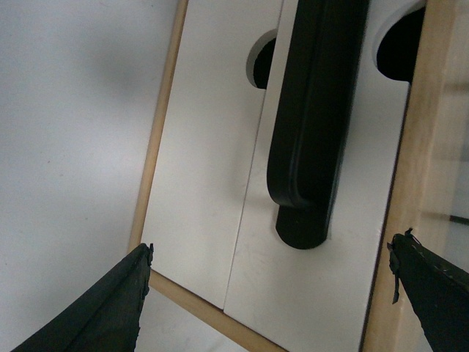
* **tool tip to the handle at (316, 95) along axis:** 2.2 inches.
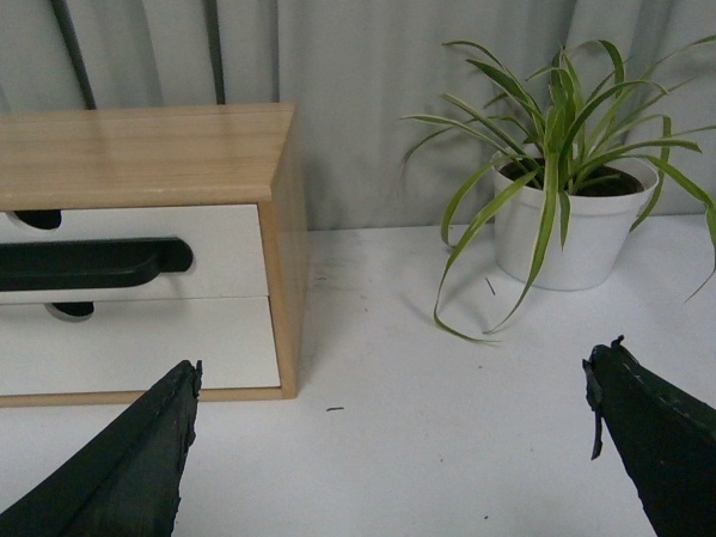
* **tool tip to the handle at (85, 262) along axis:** 8.3 inches.
